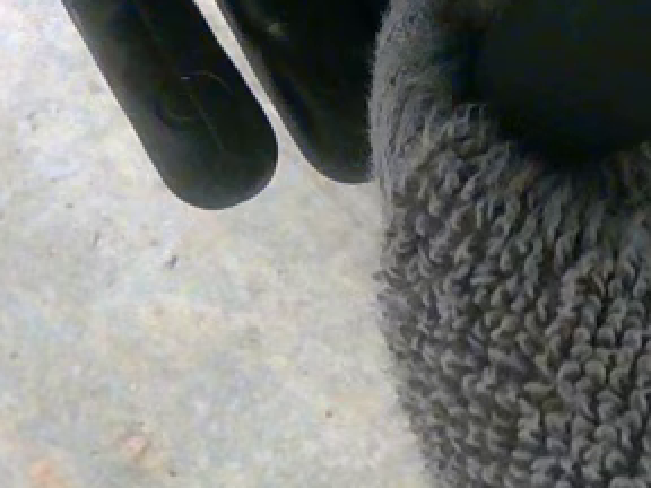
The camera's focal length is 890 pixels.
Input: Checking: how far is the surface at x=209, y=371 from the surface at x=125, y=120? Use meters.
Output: roughly 0.209 m
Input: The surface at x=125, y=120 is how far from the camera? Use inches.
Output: roughly 28.8 in
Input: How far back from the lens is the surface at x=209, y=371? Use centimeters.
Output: roughly 71.0 cm
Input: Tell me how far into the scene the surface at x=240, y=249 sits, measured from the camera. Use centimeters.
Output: roughly 72.6 cm
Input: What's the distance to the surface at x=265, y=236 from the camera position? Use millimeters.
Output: roughly 728 mm
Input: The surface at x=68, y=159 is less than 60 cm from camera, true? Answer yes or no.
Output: no
